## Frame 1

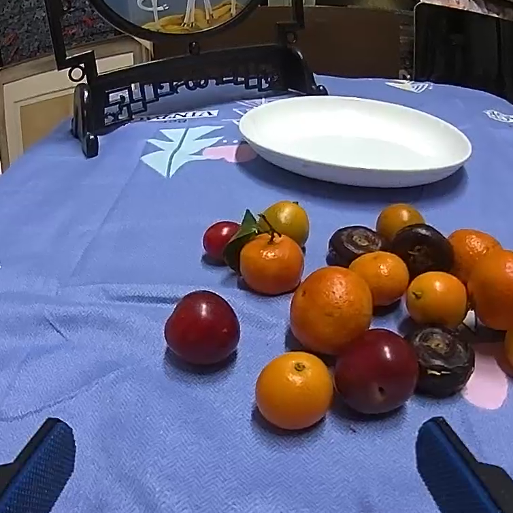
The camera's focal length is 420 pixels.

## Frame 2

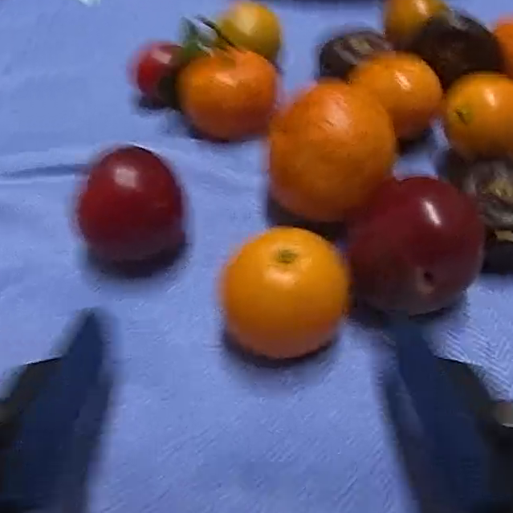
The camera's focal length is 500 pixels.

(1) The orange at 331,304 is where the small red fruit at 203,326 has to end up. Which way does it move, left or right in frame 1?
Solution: right
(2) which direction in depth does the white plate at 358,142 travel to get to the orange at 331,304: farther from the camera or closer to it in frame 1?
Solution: closer
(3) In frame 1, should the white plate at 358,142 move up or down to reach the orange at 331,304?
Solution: down
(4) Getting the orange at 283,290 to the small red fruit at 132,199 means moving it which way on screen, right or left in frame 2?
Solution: left
